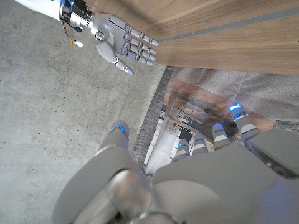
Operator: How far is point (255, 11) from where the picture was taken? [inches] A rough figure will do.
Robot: ~11 inches
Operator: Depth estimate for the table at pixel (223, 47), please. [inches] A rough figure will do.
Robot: ~17 inches
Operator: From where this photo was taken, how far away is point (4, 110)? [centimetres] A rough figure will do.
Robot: ~71 centimetres
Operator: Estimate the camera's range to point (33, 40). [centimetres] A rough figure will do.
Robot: ~71 centimetres
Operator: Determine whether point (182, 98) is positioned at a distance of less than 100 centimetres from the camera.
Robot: Yes
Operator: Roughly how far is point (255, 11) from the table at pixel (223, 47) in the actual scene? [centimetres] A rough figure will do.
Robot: ~17 centimetres
